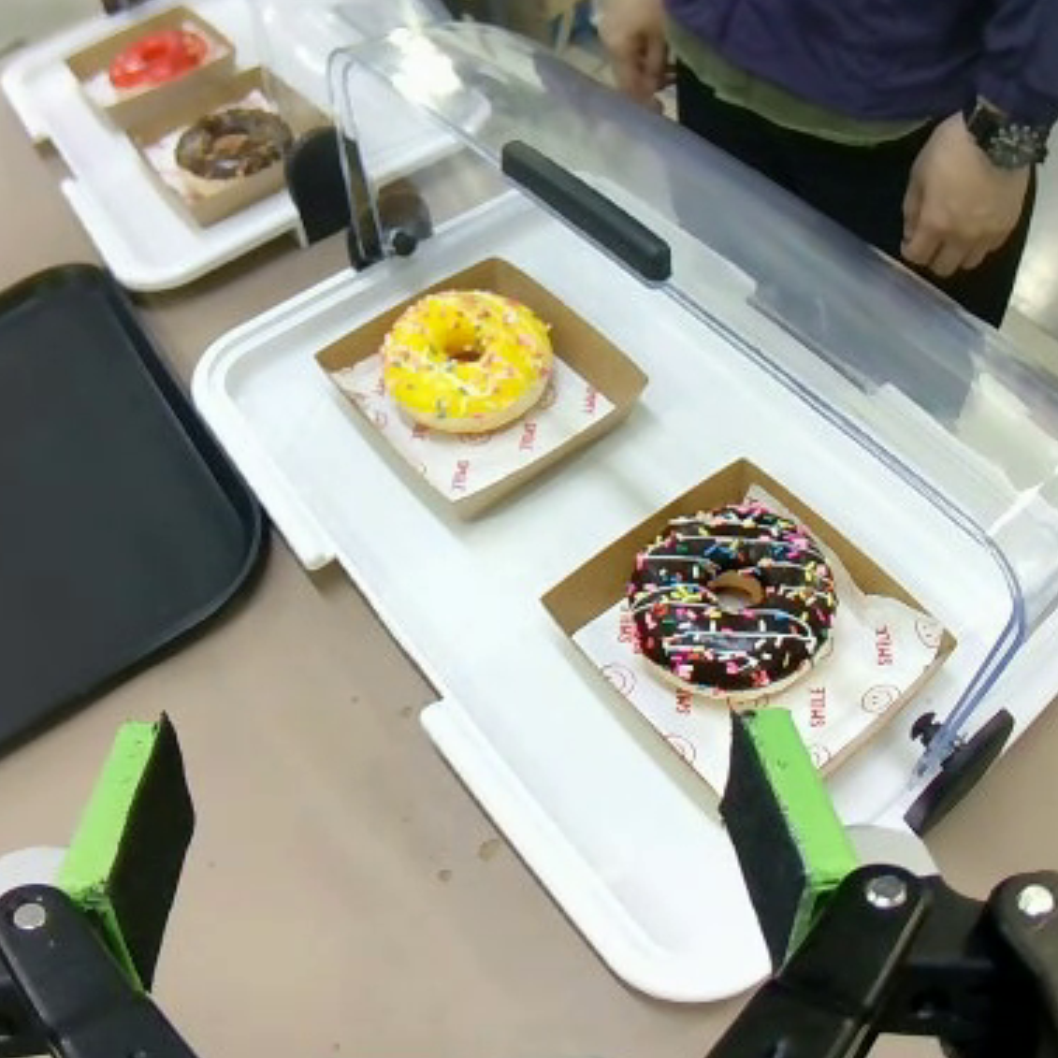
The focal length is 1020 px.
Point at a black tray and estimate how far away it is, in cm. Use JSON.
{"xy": [29, 514], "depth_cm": 58.9}
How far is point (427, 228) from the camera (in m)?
0.683
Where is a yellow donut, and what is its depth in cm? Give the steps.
Position in the image: (467, 355)
Opposite edges: (383, 362), (551, 362)
Size in the image = 551 - 383 = 168 px
Physical size ≈ 9.4 cm
Distance = focal length * physical size / size in the image = 1020 * 9.4 / 168 = 57.1 cm
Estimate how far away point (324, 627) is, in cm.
52.5
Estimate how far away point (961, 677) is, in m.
0.430
